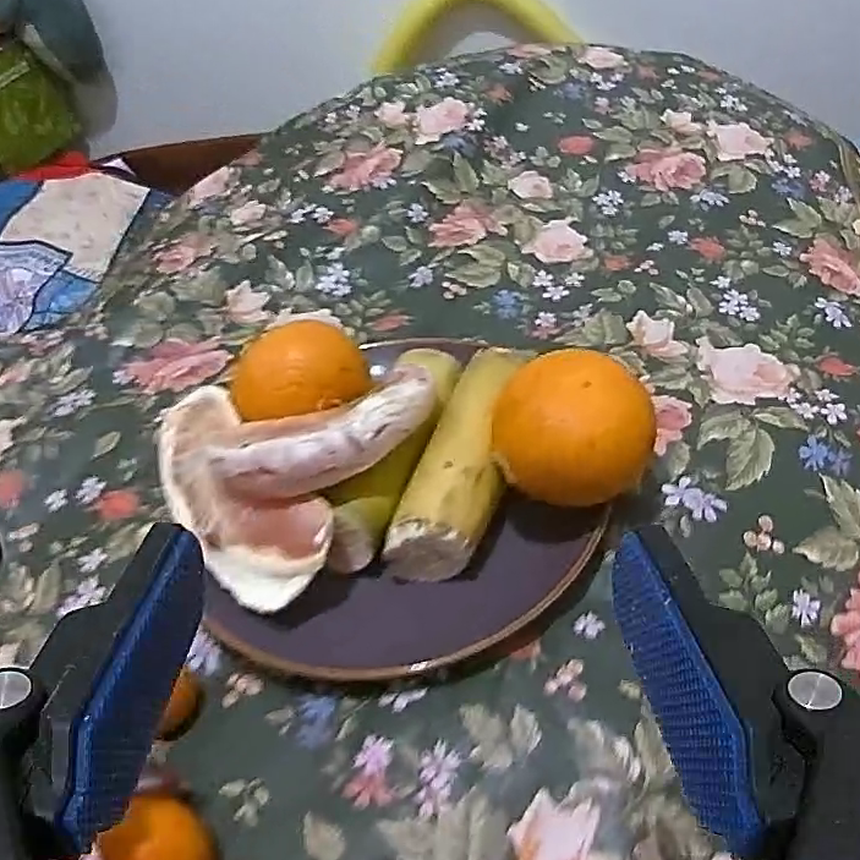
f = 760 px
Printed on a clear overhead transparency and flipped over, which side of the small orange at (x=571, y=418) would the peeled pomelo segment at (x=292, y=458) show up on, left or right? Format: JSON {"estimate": "right"}
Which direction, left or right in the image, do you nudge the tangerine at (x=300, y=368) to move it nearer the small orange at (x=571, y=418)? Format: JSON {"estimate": "right"}
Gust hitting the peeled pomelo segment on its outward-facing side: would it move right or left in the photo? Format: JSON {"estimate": "right"}
